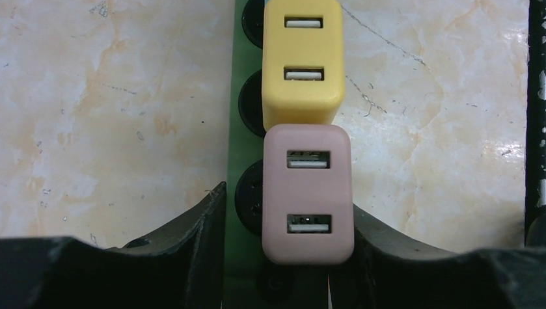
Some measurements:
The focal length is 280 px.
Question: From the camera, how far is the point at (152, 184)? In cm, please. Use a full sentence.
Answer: From the viewpoint of this photo, the point at (152, 184) is 15.7 cm away.

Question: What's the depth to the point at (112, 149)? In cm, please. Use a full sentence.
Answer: From the viewpoint of this photo, the point at (112, 149) is 16.1 cm away.

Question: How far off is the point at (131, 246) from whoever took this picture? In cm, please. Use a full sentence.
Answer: The distance from the camera to the point at (131, 246) is 7.3 cm.

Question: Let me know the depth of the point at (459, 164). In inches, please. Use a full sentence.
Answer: The point at (459, 164) sits 6.2 in from the camera.

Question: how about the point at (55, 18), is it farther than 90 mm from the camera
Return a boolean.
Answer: true

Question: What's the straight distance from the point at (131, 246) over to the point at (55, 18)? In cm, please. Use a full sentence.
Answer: The distance from the point at (131, 246) to the point at (55, 18) is 18.0 cm.

